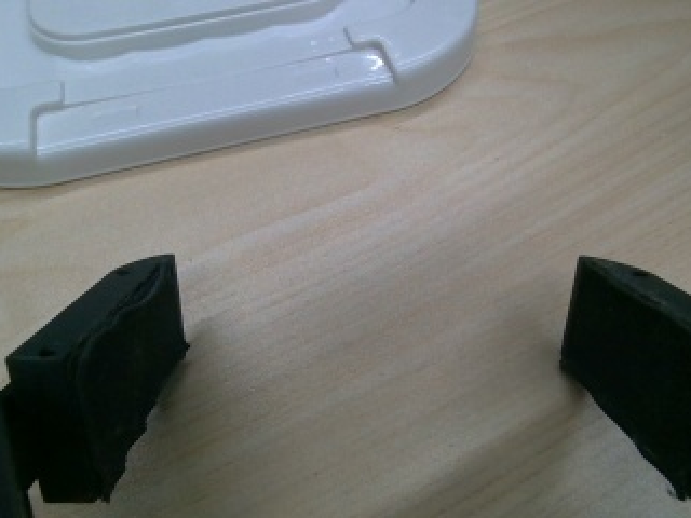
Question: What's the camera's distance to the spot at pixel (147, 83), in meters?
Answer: 0.127 m

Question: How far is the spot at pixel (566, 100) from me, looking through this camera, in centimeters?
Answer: 13.9 cm

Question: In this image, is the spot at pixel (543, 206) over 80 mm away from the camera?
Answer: yes

